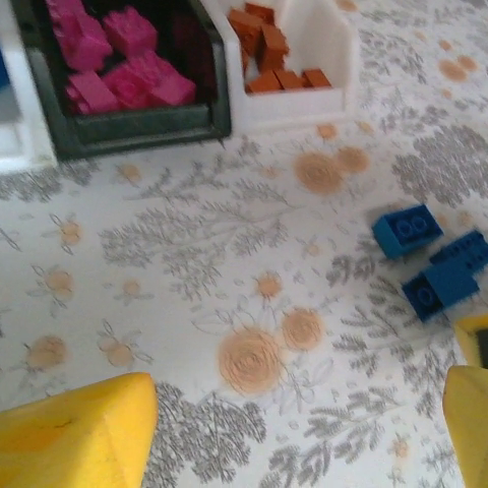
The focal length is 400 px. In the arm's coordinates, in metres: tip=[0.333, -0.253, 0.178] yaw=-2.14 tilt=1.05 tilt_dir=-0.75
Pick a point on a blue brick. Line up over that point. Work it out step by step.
Blue brick: pixel (405, 231)
Where the gripper would land: (217, 452)
Offset right in the image ~ 0.134 m
Offset up in the image ~ 0.160 m
Image right, in the arm's axes = (cos(yaw), sin(yaw)) = (cos(-2.14), sin(-2.14)) = (-0.539, -0.842)
Image up, in the arm's axes = (-sin(yaw), cos(yaw)) = (0.842, -0.539)
Move = offset right * image right + offset up * image up = 0.134 * (-0.539, -0.842) + 0.160 * (0.842, -0.539) = (0.062, -0.199) m
Target = tip + move = (0.333, -0.253) + (0.062, -0.199) = (0.395, -0.452) m
Distance to move = sqrt(0.062**2 + (-0.199)**2) = 0.208 m
Lined up before moving (within 0.02 m)? 0.208 >= 0.02, so no
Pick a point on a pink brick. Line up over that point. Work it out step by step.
Pink brick: pixel (131, 33)
Where the gripper would land: (217, 452)
Offset right in the image ~ -0.107 m
Offset up in the image ~ 0.309 m
Image right, in the arm's axes = (cos(yaw), sin(yaw)) = (cos(-2.14), sin(-2.14)) = (-0.539, -0.842)
Image up, in the arm's axes = (-sin(yaw), cos(yaw)) = (0.842, -0.539)
Move = offset right * image right + offset up * image up = -0.107 * (-0.539, -0.842) + 0.309 * (0.842, -0.539) = (0.318, -0.076) m
Target = tip + move = (0.333, -0.253) + (0.318, -0.076) = (0.651, -0.329) m
Distance to move = sqrt(0.318**2 + (-0.076)**2) = 0.327 m
Lined up before moving (within 0.02 m)? 0.327 >= 0.02, so no
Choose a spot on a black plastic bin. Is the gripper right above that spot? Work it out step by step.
Black plastic bin: pixel (79, 136)
Where the gripper would land: (217, 452)
Offset right in the image ~ -0.110 m
Offset up in the image ~ 0.174 m
Image right, in the arm's axes = (cos(yaw), sin(yaw)) = (cos(-2.14), sin(-2.14)) = (-0.539, -0.842)
Image up, in the arm's axes = (-sin(yaw), cos(yaw)) = (0.842, -0.539)
Move = offset right * image right + offset up * image up = -0.110 * (-0.539, -0.842) + 0.174 * (0.842, -0.539) = (0.206, -0.001) m
Target = tip + move = (0.333, -0.253) + (0.206, -0.001) = (0.539, -0.254) m
Distance to move = sqrt(0.206**2 + (-0.001)**2) = 0.206 m
Lined up (within 0.02 m)? 0.206 >= 0.02, so no
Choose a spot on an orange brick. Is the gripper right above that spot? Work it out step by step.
Orange brick: pixel (269, 19)
Where the gripper would land: (217, 452)
Offset right in the image ~ 0.011 m
Offset up in the image ~ 0.385 m
Image right, in the arm's axes = (cos(yaw), sin(yaw)) = (cos(-2.14), sin(-2.14)) = (-0.539, -0.842)
Image up, in the arm's axes = (-sin(yaw), cos(yaw)) = (0.842, -0.539)
Move = offset right * image right + offset up * image up = 0.011 * (-0.539, -0.842) + 0.385 * (0.842, -0.539) = (0.318, -0.217) m
Target = tip + move = (0.333, -0.253) + (0.318, -0.217) = (0.651, -0.470) m
Distance to move = sqrt(0.318**2 + (-0.217)**2) = 0.385 m
Lined up (within 0.02 m)? 0.385 >= 0.02, so no
